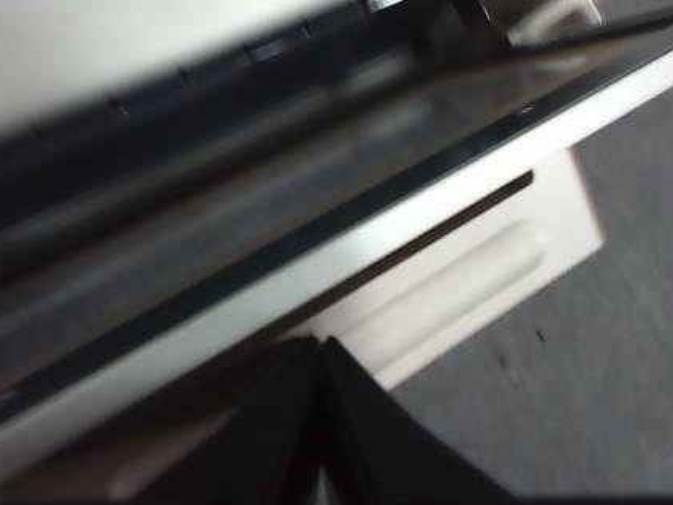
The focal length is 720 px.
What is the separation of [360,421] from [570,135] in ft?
0.22

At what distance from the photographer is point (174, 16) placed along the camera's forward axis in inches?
5.95

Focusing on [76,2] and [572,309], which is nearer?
[76,2]

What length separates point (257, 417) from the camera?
0.10 m

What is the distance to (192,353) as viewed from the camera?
4.52 inches

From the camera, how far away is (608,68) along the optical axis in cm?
14.0

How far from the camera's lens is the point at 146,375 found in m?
0.11

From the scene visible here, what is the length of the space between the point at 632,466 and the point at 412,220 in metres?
0.28

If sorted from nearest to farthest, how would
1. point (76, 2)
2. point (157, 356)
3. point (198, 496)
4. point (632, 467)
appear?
point (198, 496)
point (157, 356)
point (76, 2)
point (632, 467)

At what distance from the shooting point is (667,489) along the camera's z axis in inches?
14.06

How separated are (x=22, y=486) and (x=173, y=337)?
3.4 centimetres

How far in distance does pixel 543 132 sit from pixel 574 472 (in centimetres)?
26.0

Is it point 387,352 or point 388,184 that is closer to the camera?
point 388,184

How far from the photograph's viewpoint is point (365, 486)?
85mm

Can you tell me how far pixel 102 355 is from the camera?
11.4 centimetres

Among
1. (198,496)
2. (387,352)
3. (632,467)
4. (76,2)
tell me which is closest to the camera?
(198,496)

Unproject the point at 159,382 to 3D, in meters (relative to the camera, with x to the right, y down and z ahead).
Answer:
(-0.028, 0.021, 0.114)

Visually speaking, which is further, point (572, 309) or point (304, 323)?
point (572, 309)

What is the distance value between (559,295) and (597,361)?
37 millimetres

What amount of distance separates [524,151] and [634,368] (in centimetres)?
27.1

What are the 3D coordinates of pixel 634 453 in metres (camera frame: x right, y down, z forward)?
(0.142, 0.096, 0.355)

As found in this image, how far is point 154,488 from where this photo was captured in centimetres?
8.3

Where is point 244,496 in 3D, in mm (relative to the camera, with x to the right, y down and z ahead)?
(-10, 27, 81)
